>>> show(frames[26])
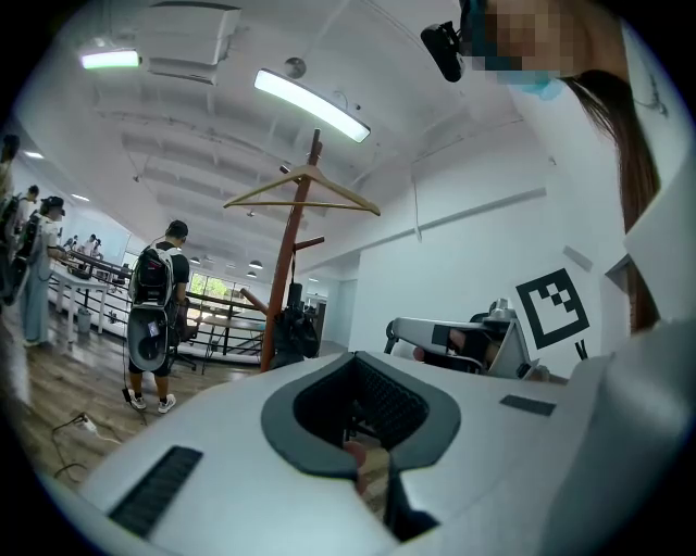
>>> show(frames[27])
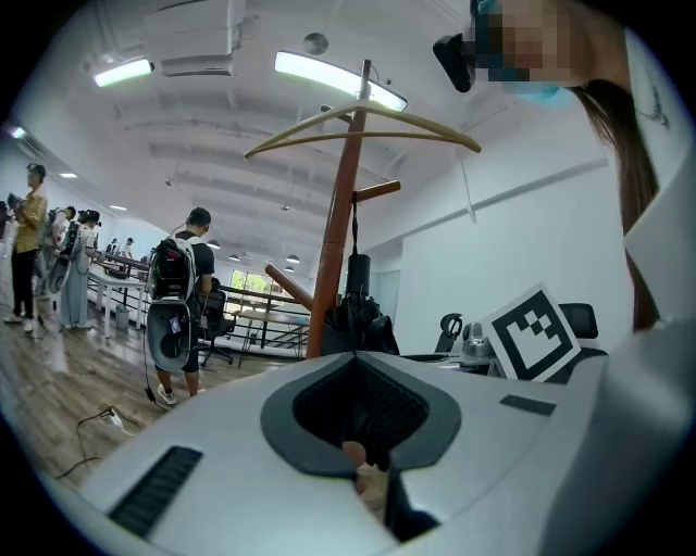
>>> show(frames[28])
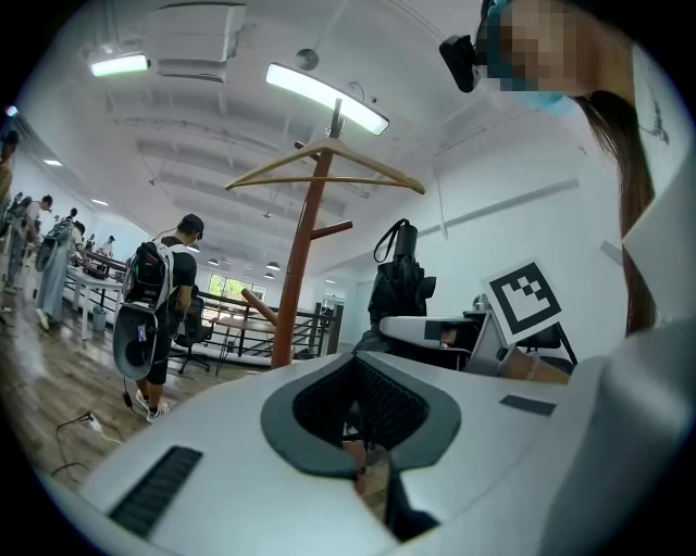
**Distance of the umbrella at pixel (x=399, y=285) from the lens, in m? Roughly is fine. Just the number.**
0.2

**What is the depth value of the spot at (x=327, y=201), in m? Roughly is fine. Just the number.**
3.6

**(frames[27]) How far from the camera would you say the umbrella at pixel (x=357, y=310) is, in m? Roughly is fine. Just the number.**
0.2

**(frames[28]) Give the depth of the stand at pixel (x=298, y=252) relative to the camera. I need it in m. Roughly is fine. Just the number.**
0.3

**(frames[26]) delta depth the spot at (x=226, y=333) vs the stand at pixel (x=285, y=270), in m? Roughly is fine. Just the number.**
1.7

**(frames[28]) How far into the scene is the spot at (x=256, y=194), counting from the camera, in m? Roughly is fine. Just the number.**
3.3

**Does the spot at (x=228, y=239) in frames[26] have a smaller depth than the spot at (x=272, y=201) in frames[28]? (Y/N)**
N

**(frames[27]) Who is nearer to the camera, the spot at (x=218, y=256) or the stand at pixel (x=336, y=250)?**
stand at pixel (x=336, y=250)

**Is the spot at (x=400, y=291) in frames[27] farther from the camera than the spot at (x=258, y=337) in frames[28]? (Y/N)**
N

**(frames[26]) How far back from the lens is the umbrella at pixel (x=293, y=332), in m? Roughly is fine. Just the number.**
0.3

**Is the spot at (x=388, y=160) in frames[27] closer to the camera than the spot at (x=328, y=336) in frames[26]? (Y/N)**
Y

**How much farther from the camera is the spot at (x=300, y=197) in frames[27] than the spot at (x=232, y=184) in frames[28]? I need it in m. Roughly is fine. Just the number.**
3.3

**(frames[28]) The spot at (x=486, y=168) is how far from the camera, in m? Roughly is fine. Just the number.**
1.1

